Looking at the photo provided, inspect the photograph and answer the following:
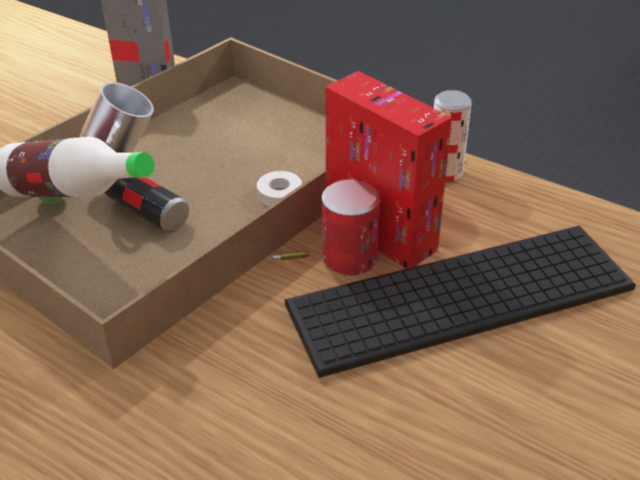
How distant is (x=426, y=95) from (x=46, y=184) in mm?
2390

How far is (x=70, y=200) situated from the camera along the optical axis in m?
1.234

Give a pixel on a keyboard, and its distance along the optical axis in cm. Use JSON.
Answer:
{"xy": [452, 299], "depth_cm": 104.5}

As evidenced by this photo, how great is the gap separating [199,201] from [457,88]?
2.278 meters

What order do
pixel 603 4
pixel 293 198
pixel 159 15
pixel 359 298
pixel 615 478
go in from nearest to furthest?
pixel 615 478, pixel 359 298, pixel 293 198, pixel 159 15, pixel 603 4

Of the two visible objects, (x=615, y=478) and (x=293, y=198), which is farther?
(x=293, y=198)

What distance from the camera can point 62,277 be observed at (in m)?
1.102

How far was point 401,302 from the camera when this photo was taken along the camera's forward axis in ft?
3.405

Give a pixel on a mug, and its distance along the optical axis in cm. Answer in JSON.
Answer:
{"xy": [116, 121], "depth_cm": 114.4}

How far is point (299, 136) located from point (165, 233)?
1.019 feet

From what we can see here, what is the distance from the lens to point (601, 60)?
3.481m

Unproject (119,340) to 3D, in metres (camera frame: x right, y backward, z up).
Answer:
(-0.234, -0.967, -0.117)

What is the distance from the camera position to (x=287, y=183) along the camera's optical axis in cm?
124.0

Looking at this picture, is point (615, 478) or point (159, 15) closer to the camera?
point (615, 478)

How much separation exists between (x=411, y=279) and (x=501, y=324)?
0.129m

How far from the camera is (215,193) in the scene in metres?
1.243

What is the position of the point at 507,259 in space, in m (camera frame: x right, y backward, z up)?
(0.249, -1.098, -0.026)

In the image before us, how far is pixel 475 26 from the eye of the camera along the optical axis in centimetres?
374.3

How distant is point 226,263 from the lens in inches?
42.03
